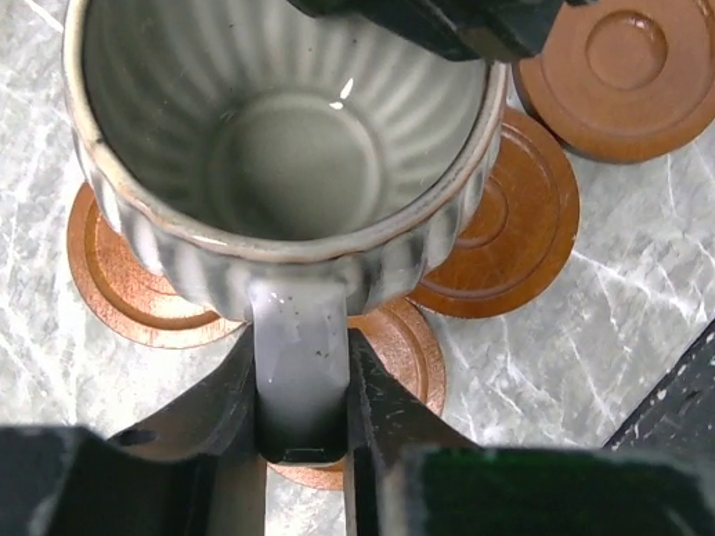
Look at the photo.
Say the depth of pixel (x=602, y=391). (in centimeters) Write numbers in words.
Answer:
twenty-nine centimetres
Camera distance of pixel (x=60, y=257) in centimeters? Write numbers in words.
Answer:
twenty-eight centimetres
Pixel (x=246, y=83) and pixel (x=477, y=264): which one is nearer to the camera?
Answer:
pixel (x=246, y=83)
